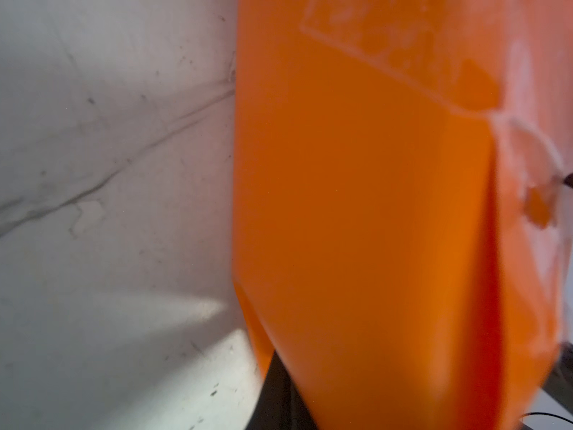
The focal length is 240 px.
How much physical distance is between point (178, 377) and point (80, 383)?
0.097 ft

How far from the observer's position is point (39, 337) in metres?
0.070

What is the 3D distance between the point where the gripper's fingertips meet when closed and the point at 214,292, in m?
0.037

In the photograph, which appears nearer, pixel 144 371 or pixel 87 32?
pixel 87 32

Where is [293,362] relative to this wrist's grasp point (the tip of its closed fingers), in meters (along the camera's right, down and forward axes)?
(0.000, -0.007, -0.018)

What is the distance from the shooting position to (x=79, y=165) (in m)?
0.069

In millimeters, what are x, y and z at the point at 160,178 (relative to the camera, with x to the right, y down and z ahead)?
(-41, -11, 80)

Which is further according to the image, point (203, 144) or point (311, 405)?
point (203, 144)

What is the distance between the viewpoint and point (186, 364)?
95 mm

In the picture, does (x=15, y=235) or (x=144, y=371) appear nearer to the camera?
(x=15, y=235)

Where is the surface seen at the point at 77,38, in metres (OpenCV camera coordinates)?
(-0.055, -0.043, 0.065)

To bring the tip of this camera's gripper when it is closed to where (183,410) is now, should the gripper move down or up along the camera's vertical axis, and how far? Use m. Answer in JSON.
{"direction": "down", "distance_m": 0.022}

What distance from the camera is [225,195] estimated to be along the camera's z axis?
0.306 feet

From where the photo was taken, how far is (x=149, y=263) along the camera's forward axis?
0.271 ft

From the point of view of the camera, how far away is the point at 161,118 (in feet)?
0.255

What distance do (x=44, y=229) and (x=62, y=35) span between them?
48 millimetres

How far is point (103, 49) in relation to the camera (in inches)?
2.67

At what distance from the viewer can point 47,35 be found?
0.203ft

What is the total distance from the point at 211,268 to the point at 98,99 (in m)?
0.061

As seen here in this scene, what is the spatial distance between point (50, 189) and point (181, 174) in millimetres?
33

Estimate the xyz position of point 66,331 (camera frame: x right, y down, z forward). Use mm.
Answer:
(-64, 32, 73)

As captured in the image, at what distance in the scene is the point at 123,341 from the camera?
0.269 ft

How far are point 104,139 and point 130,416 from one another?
87 millimetres

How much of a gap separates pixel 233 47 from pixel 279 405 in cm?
10.5
